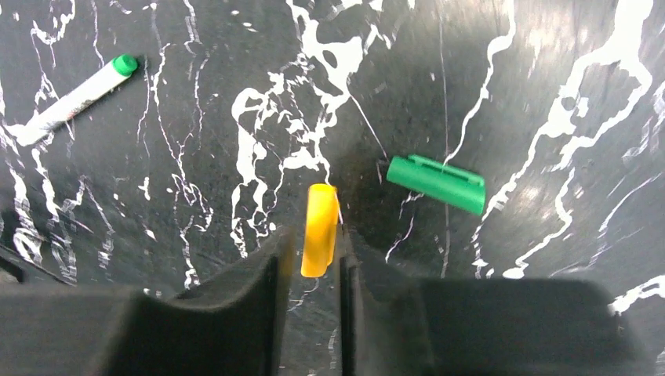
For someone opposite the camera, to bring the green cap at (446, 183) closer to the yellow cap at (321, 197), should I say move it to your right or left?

Right.

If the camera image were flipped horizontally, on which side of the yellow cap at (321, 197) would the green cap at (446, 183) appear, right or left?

Left.

